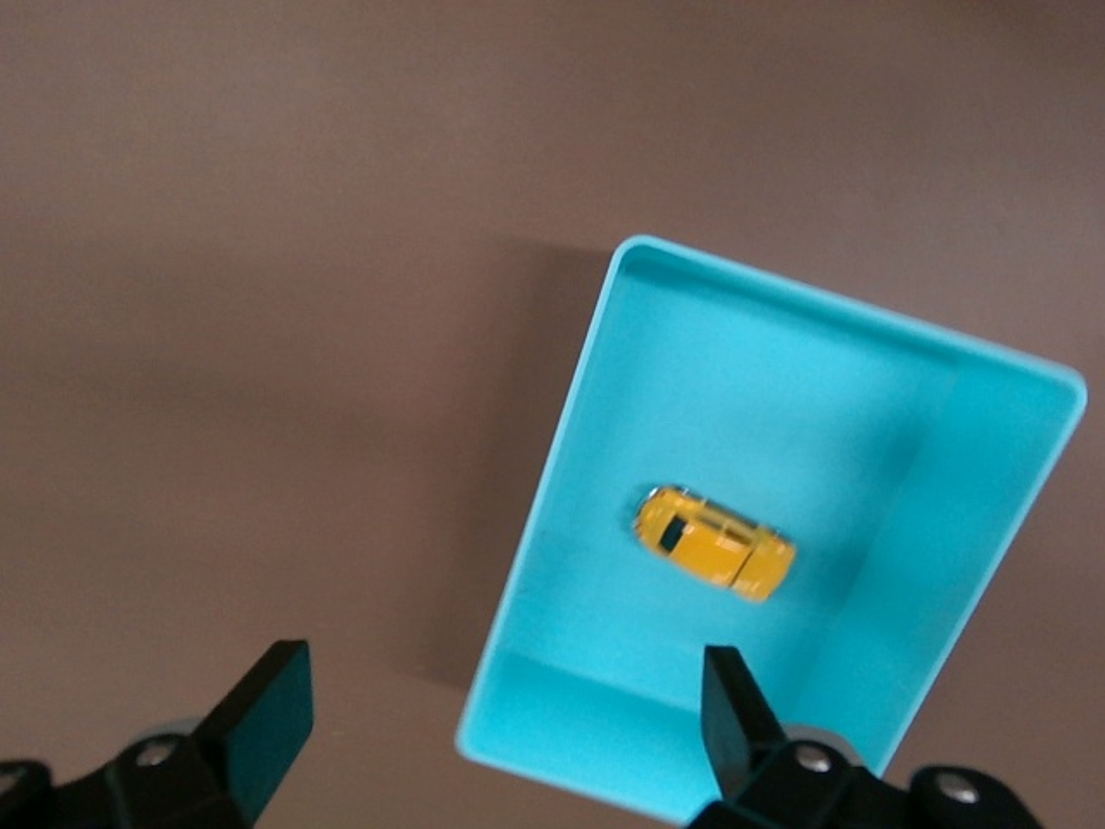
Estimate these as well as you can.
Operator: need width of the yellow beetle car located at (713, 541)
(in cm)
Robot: 4.9 centimetres wide.
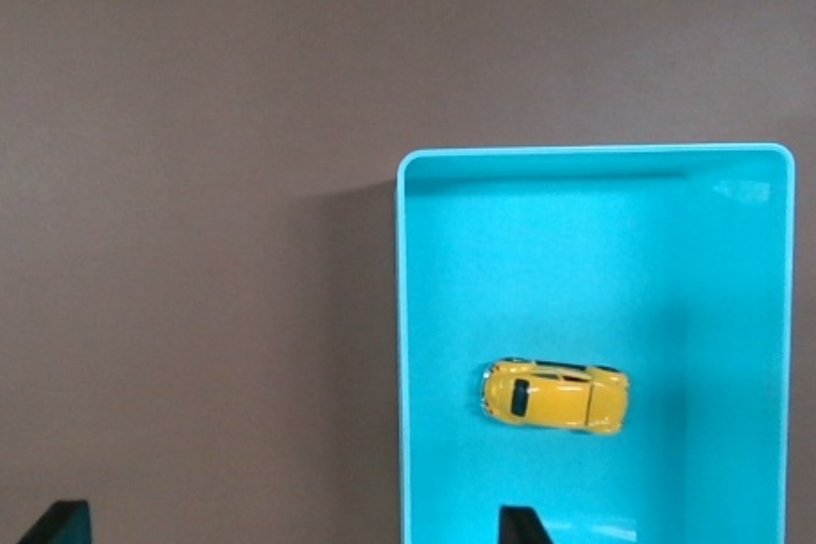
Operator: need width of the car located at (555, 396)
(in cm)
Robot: 4.6 centimetres wide.
